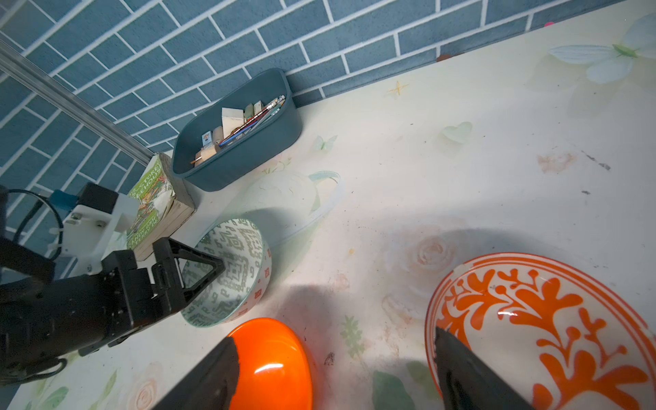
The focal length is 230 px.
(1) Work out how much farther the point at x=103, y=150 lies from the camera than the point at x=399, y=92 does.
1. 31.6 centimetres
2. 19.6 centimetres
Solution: 2
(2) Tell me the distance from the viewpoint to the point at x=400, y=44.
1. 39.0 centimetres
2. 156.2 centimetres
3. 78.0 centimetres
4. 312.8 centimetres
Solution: 1
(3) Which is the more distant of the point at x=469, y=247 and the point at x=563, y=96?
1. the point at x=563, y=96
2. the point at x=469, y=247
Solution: 1
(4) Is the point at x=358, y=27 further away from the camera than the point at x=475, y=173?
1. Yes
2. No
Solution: 1
